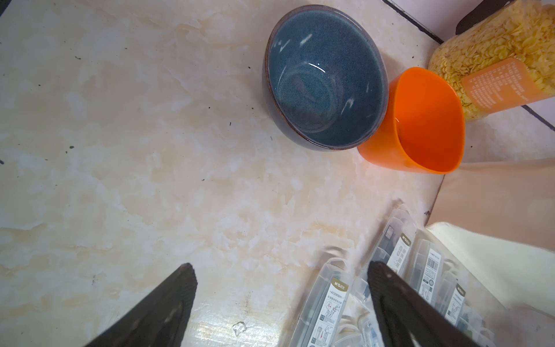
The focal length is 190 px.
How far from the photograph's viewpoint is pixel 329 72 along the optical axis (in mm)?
247

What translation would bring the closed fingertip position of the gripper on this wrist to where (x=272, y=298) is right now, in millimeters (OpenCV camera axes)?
(-8, 86, 120)

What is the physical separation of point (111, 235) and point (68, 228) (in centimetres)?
3.2

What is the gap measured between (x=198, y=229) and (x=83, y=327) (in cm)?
11.2

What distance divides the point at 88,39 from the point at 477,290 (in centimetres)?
61.0

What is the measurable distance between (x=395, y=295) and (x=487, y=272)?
38.5 centimetres

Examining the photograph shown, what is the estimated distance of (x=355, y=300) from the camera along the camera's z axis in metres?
0.247

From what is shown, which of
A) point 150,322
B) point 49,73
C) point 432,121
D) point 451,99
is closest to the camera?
point 150,322

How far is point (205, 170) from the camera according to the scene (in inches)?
8.11

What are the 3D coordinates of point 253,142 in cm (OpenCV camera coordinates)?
(-3.1, -2.6, 22.6)

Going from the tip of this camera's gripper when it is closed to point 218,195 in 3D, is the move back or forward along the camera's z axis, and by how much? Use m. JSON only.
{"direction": "forward", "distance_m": 0.113}

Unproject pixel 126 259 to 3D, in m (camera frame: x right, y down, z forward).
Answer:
(-0.140, 0.079, 0.177)

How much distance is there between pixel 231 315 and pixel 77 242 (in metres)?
0.153

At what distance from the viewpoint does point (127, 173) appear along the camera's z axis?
0.184 m

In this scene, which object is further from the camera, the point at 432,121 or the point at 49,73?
the point at 432,121

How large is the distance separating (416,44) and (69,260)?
0.524m

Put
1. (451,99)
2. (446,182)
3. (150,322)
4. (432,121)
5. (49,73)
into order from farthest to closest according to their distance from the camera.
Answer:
(446,182), (432,121), (451,99), (49,73), (150,322)

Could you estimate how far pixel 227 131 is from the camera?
0.218m

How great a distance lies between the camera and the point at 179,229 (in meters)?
0.193

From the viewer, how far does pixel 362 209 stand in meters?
0.265

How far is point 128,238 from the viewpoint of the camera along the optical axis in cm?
17.9

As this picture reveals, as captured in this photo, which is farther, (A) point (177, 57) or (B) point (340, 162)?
(B) point (340, 162)

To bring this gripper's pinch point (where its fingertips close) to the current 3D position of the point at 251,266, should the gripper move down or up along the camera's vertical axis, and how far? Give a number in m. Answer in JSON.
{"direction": "down", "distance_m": 0.051}

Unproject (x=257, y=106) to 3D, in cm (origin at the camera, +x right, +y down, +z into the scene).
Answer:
(-2.7, -6.8, 23.2)

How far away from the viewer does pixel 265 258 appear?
0.217m

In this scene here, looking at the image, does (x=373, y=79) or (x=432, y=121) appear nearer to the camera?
(x=373, y=79)

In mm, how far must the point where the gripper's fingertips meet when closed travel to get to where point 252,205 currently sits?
127
